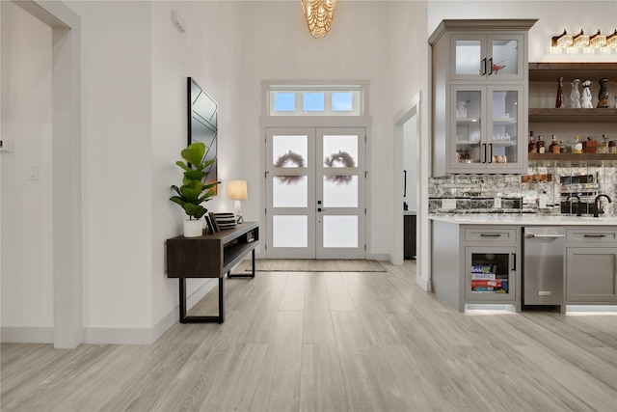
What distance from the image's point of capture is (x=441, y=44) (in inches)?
153

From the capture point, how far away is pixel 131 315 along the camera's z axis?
8.59 ft

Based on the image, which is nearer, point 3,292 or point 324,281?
point 3,292

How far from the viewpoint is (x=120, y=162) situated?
260 cm

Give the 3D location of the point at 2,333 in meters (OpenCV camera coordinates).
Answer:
(-2.28, 0.95, 2.62)

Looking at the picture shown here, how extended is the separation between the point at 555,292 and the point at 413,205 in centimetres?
397

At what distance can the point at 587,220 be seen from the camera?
3561 millimetres

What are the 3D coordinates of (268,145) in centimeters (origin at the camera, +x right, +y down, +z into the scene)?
(-72, -110, 637)

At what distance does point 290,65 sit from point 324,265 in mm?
3598

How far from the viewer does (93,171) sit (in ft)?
8.50

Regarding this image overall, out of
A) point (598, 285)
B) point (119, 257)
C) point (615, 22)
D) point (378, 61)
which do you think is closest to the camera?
point (119, 257)

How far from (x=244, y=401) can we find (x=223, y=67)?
4276 mm

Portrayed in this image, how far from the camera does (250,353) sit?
2.43 meters

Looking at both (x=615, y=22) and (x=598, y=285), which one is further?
(x=615, y=22)

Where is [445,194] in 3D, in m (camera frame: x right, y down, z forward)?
(1.65, -0.14, 4.22)

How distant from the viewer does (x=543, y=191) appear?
422 centimetres

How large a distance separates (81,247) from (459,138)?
3673mm

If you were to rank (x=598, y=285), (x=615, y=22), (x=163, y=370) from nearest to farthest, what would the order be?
(x=163, y=370), (x=598, y=285), (x=615, y=22)

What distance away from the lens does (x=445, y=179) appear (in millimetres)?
4223

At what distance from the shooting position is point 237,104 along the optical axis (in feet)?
19.2

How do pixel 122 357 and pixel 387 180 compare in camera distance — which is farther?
pixel 387 180

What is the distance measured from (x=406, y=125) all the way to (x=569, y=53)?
11.0 ft

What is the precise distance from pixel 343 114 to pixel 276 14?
2137mm
